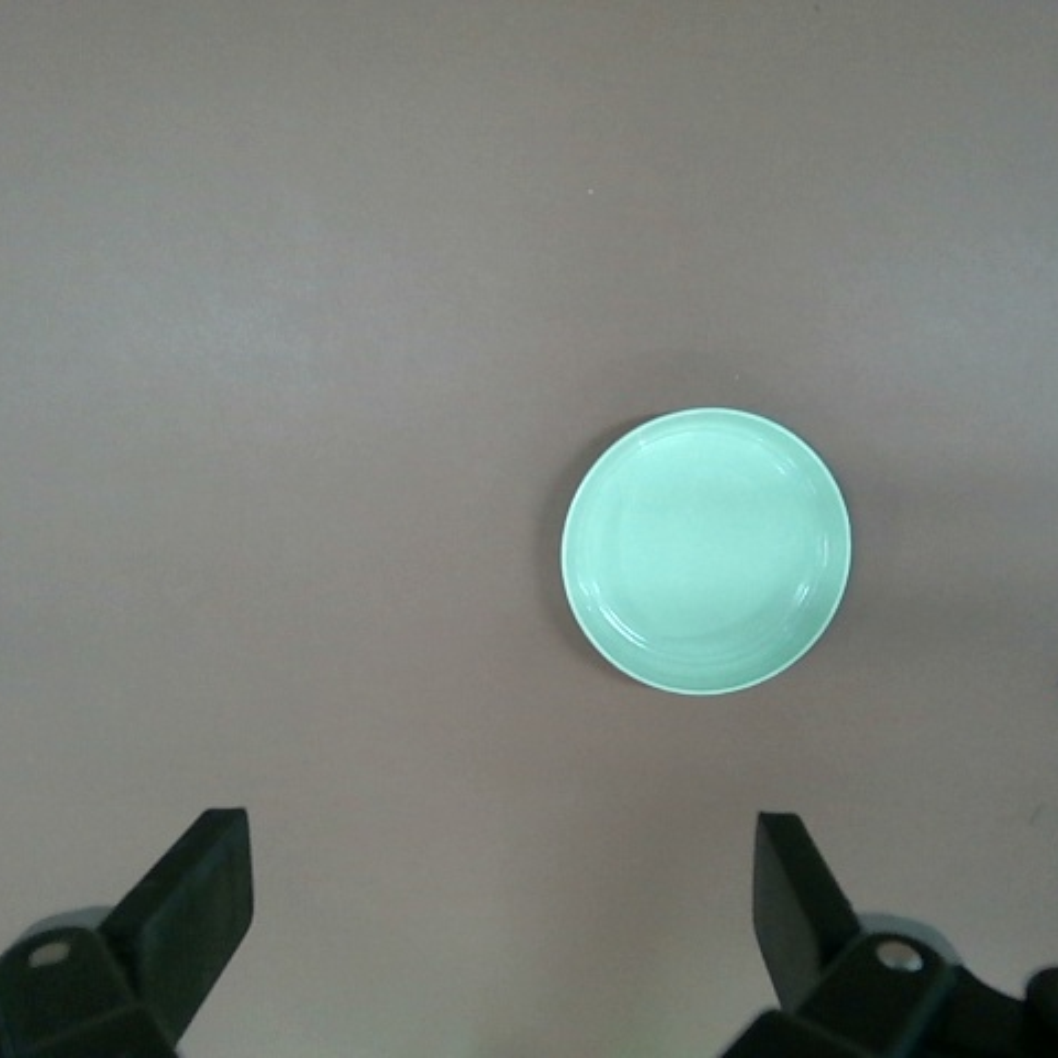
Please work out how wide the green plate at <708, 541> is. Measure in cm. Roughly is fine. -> 20 cm
